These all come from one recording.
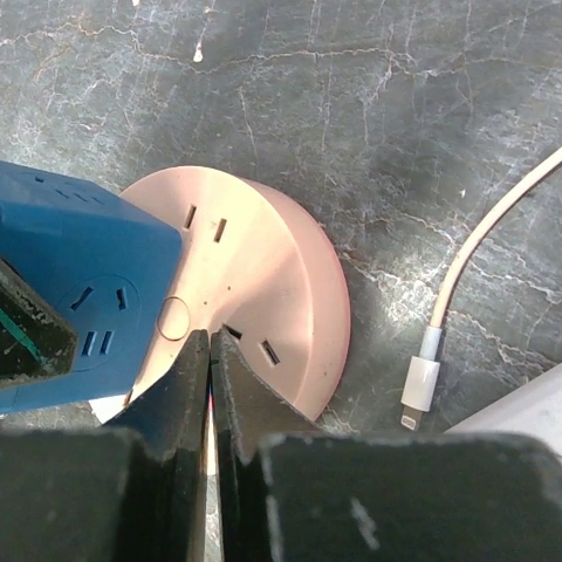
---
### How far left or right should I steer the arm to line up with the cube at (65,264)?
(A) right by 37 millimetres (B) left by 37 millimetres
(B) left by 37 millimetres

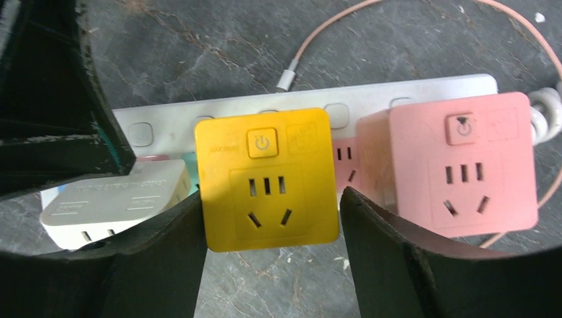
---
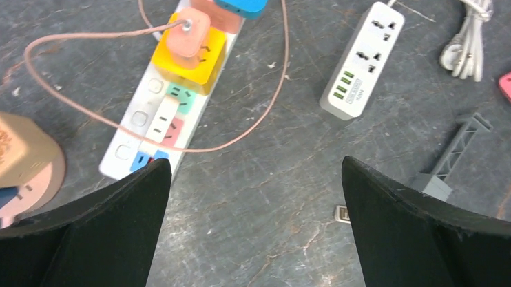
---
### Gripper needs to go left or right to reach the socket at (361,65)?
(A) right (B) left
(A) right

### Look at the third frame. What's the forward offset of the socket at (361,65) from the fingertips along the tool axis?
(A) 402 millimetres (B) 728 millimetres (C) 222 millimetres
(C) 222 millimetres

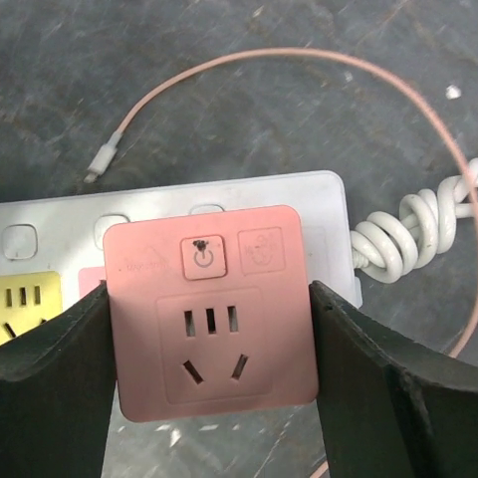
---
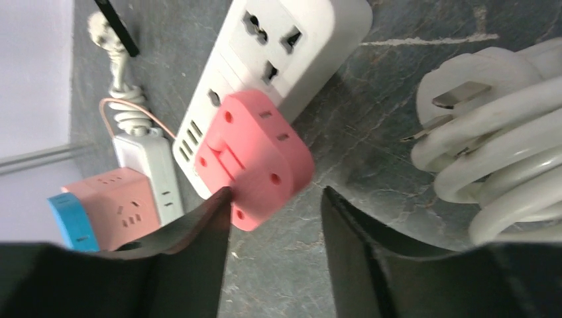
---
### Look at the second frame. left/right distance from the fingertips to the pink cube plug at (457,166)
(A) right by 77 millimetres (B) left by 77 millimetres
(A) right by 77 millimetres

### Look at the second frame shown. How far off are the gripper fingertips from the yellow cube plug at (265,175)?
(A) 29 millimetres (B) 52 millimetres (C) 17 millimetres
(A) 29 millimetres

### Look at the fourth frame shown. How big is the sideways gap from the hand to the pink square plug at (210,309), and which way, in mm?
left by 1 millimetre

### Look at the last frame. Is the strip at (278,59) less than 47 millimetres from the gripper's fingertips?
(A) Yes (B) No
(B) No

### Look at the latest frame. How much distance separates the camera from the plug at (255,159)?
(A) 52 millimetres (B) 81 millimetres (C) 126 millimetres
(C) 126 millimetres

